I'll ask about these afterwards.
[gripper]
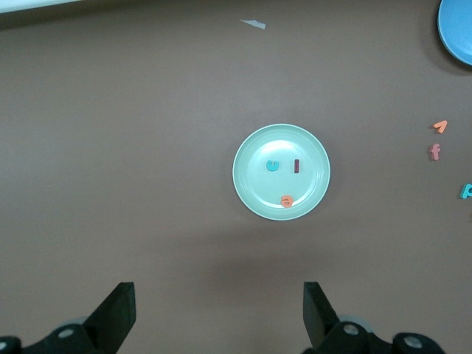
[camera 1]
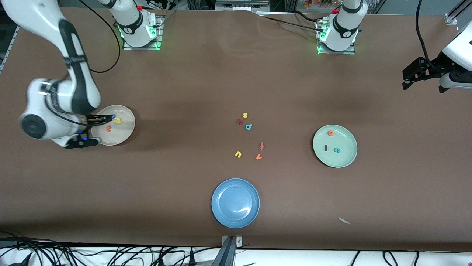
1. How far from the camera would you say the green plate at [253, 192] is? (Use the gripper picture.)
~60.4 cm
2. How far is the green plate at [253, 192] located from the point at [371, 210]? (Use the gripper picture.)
~25.0 cm
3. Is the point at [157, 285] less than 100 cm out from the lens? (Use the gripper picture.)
yes
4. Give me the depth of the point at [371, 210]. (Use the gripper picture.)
~60.0 cm
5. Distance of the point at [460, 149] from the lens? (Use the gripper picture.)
~57.9 cm
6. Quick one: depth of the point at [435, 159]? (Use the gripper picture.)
~58.1 cm
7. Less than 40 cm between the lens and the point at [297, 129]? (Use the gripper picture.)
no
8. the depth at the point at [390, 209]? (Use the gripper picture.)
~59.7 cm
